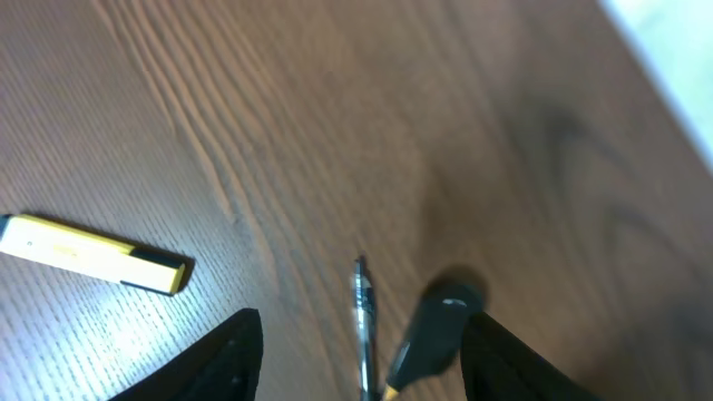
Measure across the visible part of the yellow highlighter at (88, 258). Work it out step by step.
Actual span: about 2.6 cm
Edge pixels: (84, 273), (95, 234)
Apparent span = sqrt((95 - 84)^2 + (273 - 234)^2) = 41 px
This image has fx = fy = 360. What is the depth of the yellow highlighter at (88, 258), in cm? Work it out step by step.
Depth = focal length * actual span / apparent span = 360 * 2.6 / 41 = 22.8 cm
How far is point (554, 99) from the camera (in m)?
0.287
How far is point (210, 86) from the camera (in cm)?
25.9
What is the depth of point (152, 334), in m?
0.241
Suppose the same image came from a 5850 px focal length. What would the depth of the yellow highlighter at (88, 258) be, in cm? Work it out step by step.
Depth = focal length * actual span / apparent span = 5850 * 2.6 / 41 = 371.0 cm
